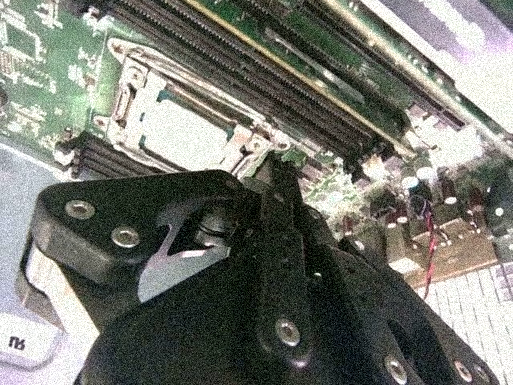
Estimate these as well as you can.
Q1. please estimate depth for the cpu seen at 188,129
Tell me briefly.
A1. Roughly 17 cm from the viewpoint.

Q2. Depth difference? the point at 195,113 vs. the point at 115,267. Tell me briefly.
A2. My estimate is 10 cm.

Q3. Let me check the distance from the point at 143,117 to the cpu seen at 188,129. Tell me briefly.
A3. Roughly 3 cm in a straight line.

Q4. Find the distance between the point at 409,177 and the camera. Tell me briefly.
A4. 17 cm from the camera.

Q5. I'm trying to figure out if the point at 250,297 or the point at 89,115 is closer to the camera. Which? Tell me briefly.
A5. Looks like the point at 250,297.

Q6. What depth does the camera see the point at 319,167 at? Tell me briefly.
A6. Looks like 18 cm.

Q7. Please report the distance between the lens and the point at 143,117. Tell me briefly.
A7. I'd say 17 cm.

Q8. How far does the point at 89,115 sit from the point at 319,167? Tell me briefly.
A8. Just about 14 cm.

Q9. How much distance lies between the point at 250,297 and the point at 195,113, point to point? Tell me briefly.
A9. 11 cm or so.

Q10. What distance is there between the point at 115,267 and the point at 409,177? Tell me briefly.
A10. Looks like 15 cm.

